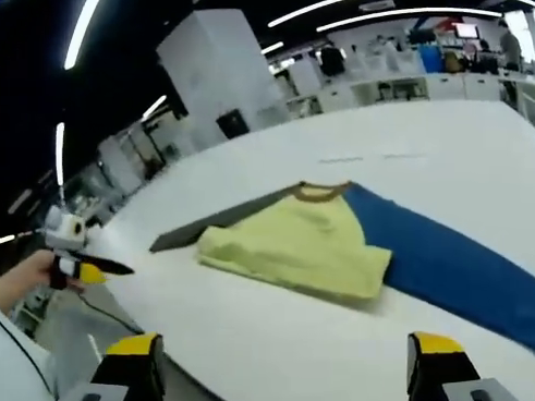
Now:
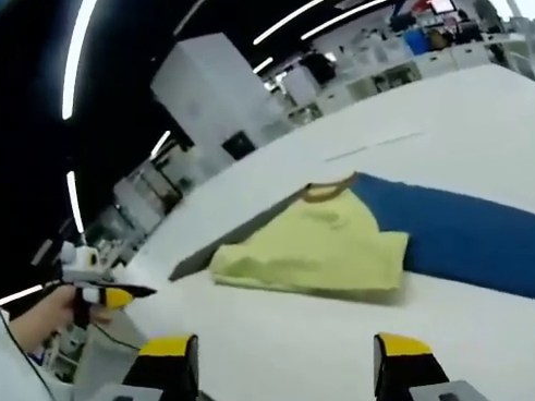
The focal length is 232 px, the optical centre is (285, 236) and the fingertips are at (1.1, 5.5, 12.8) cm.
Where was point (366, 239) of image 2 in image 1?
[352, 248]
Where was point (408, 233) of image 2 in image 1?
[391, 251]
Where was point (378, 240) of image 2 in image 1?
[363, 251]
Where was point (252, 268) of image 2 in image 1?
[237, 255]
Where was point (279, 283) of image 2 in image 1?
[263, 274]
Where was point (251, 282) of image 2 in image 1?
[235, 268]
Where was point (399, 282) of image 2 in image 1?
[377, 294]
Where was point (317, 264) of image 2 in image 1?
[302, 262]
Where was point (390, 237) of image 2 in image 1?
[374, 251]
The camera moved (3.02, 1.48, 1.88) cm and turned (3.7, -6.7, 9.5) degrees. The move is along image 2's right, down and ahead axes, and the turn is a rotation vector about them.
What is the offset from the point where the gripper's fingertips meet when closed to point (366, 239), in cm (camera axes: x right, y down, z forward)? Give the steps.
Same point in image 1: (352, 248)
Lens distortion: small
With the camera's turn undone = (352, 248) rotated by (-3.7, 6.7, -9.5) degrees = (385, 250)
Shift in x = 385 - 366 = 19 px
Pixels from centre = 385 - 285 = 100 px
Depth = (focal length × move right - pixels from centre × move ahead) / shift = (232 × 3.02 - 100 × 1.88) / 19 = (700.64 - 188) / 19 = 512.64 / 19 = 27.0 cm
Right of the camera ≈ 9.9 cm
Down from the camera ≈ 0.4 cm
From the fingertips = (right, down, depth) - fingertips = (9.9, 0.4, 27.0) - (1.1, 5.5, 12.8) = (8.8, -5.1, 14.2) cm
Is that point where the fingertips would close? no
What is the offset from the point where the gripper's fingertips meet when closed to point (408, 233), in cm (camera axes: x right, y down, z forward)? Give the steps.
Same point in image 1: (391, 251)
Lens distortion: too large to triangulate
Estimated depth ≈ 25.1 cm
Right of the camera ≈ 14.8 cm
Down from the camera ≈ -0.3 cm
From the fingertips = (right, down, depth) - fingertips = (14.8, -0.3, 25.1) - (1.1, 5.5, 12.8) = (13.7, -5.8, 12.3) cm
Is that point where the fingertips would close? no
